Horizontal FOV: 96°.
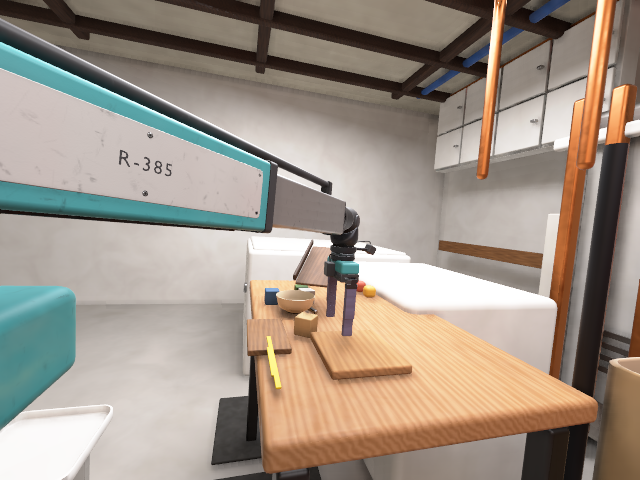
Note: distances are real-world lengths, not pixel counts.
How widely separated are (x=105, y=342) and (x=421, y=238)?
3811mm

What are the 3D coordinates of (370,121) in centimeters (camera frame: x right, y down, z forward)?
(67.3, -157.9, 385.2)

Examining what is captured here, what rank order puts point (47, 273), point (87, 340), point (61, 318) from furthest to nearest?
point (47, 273) → point (87, 340) → point (61, 318)

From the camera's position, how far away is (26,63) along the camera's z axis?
16.6 cm

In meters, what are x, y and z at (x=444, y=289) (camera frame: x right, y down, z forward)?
(0.537, 0.214, 1.248)

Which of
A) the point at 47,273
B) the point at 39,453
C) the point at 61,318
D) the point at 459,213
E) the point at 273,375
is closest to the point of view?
the point at 61,318

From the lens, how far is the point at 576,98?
204.6 cm

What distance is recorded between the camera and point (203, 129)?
1.073ft

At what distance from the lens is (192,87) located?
328.2 centimetres

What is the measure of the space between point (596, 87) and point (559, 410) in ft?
4.377

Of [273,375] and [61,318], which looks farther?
[273,375]

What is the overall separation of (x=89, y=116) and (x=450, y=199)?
438.0 cm

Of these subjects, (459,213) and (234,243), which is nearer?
(234,243)

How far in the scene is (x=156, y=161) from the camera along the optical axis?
0.238 meters

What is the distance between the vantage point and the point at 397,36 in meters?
2.446

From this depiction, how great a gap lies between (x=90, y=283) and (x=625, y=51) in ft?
16.290

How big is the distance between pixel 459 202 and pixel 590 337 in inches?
143.10

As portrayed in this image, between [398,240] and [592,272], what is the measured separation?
3.572 m

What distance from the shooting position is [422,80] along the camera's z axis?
2.996m

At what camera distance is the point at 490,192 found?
3.408m

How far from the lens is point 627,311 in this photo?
1375mm

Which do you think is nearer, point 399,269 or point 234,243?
point 399,269

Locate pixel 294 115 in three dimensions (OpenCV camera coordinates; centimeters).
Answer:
(-31.7, -154.9, 359.5)
